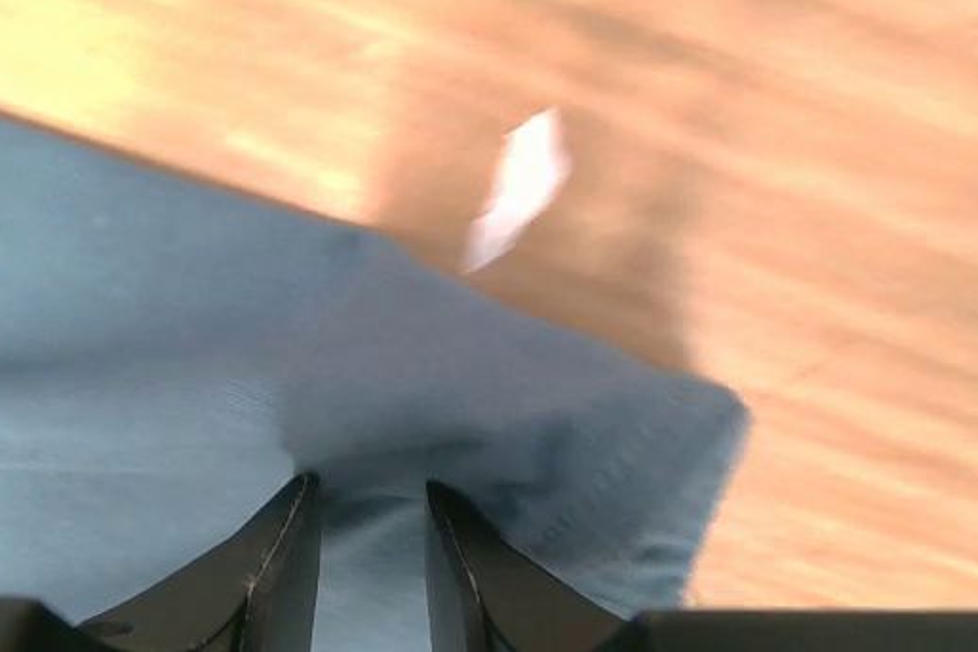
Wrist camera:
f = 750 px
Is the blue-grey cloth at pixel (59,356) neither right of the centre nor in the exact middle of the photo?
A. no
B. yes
B
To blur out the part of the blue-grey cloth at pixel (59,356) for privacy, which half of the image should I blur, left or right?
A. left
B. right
A
